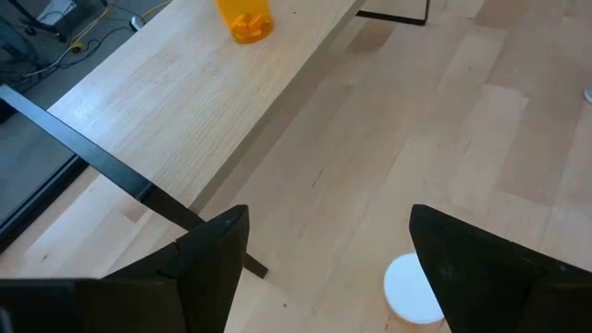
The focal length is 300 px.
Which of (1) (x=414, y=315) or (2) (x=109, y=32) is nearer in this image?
(1) (x=414, y=315)

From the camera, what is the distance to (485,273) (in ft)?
0.22

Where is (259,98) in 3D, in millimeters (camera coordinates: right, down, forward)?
(-27, -50, 208)

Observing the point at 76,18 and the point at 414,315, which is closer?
the point at 414,315

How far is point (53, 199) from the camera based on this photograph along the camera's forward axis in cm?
40.0

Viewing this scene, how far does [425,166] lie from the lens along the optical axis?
0.32 metres

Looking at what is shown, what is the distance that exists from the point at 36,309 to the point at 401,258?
0.678ft

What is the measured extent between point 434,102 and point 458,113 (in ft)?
0.10

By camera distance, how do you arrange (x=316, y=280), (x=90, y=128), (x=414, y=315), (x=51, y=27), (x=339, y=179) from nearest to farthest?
(x=414, y=315), (x=90, y=128), (x=316, y=280), (x=339, y=179), (x=51, y=27)

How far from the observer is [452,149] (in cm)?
32.4

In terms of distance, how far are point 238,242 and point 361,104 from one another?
319 millimetres

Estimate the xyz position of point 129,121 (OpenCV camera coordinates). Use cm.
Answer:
(-12.5, -3.6, 22.1)

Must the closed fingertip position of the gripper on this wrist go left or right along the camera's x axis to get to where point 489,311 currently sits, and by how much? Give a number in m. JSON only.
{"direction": "right", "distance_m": 0.033}

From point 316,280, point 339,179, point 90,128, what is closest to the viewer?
point 90,128

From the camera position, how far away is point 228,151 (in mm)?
187

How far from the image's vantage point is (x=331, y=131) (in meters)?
0.37

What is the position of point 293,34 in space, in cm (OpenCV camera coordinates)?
(-0.4, -10.9, 24.1)

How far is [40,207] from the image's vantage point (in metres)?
0.40

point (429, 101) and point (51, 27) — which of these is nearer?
point (429, 101)

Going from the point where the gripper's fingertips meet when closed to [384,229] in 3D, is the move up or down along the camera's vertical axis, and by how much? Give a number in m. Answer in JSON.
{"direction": "down", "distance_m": 0.039}

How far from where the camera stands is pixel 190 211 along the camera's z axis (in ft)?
0.55

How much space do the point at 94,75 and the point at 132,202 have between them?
16.5cm

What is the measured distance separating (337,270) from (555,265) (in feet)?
0.75

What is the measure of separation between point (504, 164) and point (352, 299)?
20.6cm

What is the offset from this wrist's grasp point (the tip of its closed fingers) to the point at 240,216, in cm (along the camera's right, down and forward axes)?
(-3.1, -0.2, -0.3)

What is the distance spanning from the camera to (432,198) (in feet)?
0.98

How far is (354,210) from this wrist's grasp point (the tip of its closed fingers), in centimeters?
20.5
